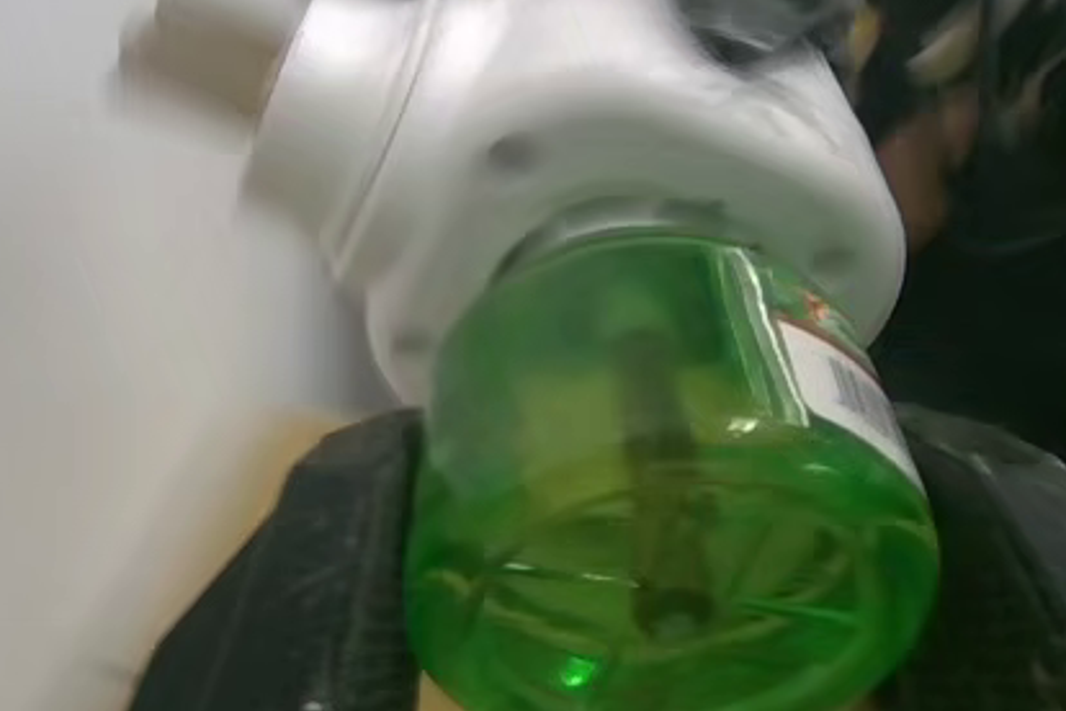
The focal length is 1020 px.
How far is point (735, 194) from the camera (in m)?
0.10
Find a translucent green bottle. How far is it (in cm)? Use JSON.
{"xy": [673, 555], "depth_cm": 7.5}
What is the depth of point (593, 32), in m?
0.10
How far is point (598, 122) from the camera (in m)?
0.09
